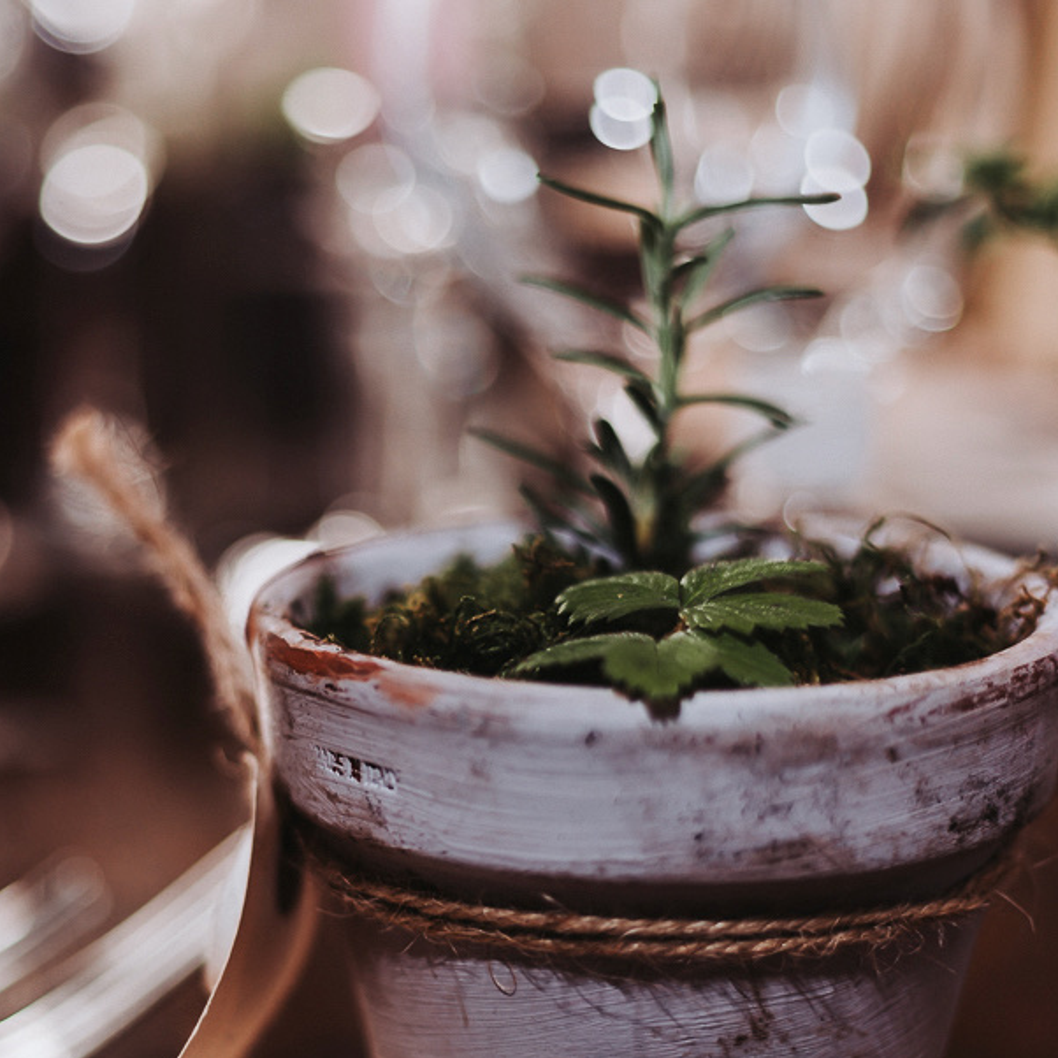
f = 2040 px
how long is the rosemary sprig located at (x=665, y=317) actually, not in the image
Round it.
5 cm.
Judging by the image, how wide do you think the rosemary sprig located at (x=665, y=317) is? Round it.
3 cm.
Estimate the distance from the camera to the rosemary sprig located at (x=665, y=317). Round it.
20 cm.
